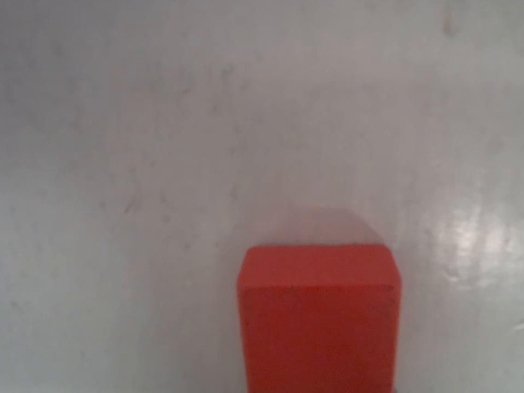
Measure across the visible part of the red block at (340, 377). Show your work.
Physical size ≈ 2.7 cm
Edge pixels: (246, 377), (394, 377)
Size in the image = 394 − 246 = 148 px
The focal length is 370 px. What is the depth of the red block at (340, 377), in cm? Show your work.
Depth = focal length × physical size ÷ size in the image = 370 × 2.7 ÷ 148 = 6.8 cm
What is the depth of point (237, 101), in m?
0.066
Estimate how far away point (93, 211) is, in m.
0.076
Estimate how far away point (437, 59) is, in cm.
6.1
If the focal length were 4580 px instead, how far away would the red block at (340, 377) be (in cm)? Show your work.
Depth = focal length × physical size ÷ size in the image = 4580 × 2.7 ÷ 148 = 83.6 cm
